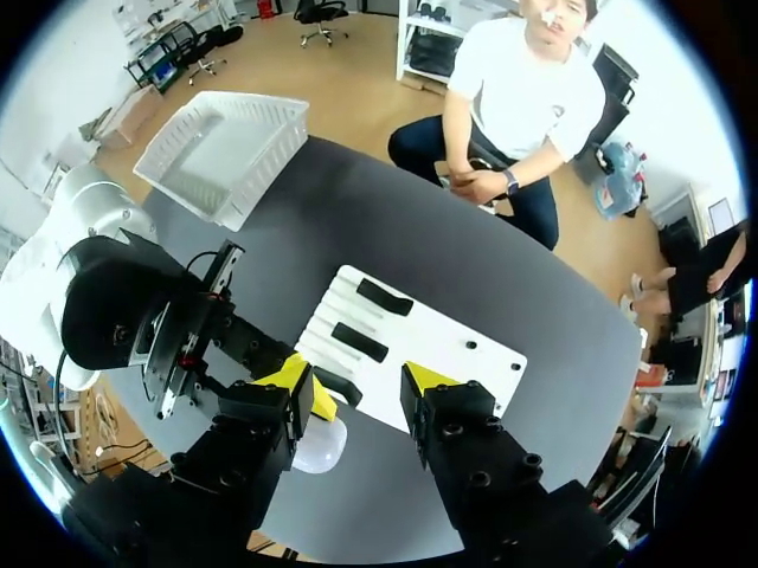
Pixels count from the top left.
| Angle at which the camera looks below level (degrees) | 77 |
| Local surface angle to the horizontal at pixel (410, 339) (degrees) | 0 |
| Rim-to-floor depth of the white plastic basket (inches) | 3.1 |
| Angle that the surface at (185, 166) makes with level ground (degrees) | 2 |
